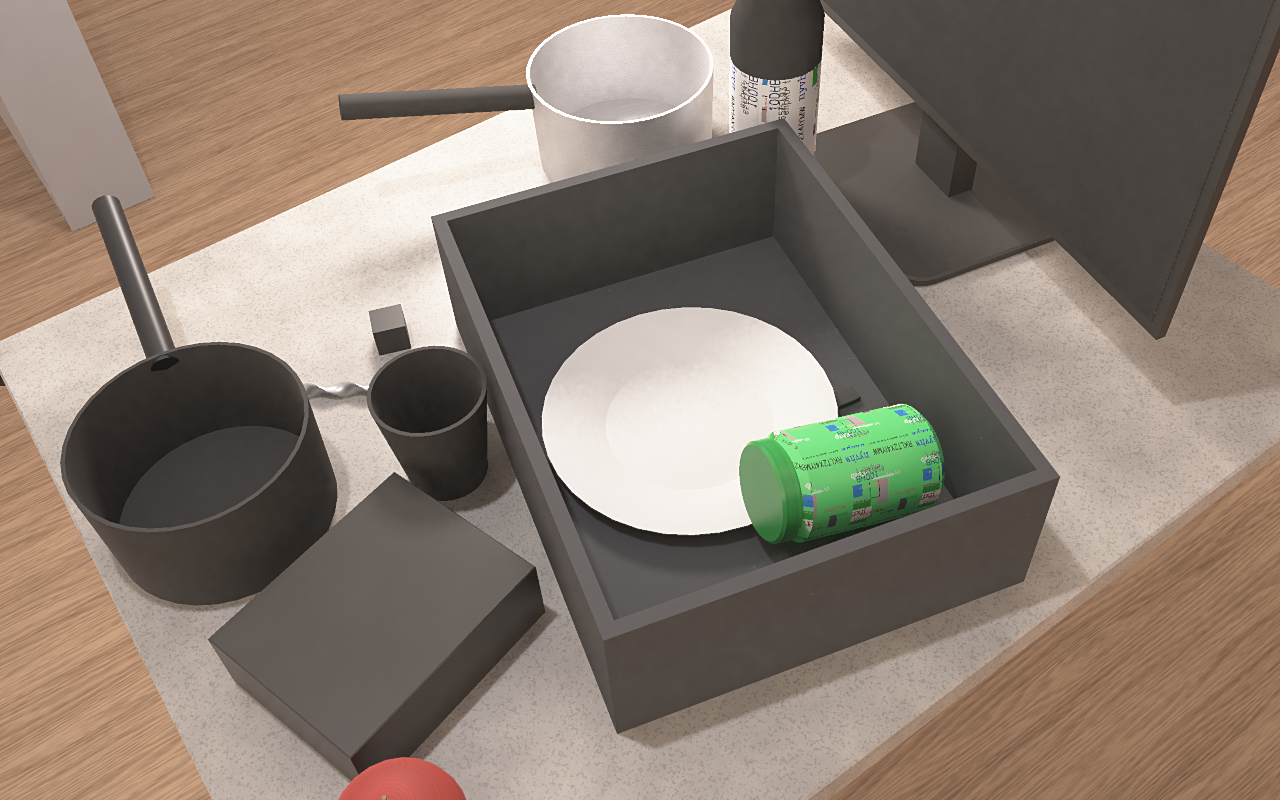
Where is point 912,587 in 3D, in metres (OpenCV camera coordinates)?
(0.176, 0.121, 0.788)

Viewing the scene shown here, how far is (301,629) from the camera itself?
781 millimetres

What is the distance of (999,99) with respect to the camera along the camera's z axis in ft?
3.126

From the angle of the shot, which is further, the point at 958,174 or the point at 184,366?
the point at 958,174

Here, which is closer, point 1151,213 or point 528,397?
point 1151,213

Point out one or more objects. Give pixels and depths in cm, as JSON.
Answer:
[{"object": "cube", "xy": [389, 329], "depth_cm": 99.7}, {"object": "pot", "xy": [590, 87], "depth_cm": 120.8}]

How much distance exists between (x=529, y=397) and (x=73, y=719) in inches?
37.40

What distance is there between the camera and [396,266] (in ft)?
3.565

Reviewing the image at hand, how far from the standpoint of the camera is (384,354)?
3.334 ft

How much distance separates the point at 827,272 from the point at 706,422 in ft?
0.536

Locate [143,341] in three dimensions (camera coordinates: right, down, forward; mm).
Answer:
(-369, -43, 907)

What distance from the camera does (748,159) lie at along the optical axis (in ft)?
3.304

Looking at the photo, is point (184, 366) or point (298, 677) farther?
point (184, 366)

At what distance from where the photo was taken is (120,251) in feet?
3.100

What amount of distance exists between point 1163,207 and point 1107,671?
0.876m

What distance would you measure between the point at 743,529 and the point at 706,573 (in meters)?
0.046

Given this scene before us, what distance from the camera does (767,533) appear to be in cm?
83.0

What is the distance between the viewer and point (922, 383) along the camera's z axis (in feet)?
2.883
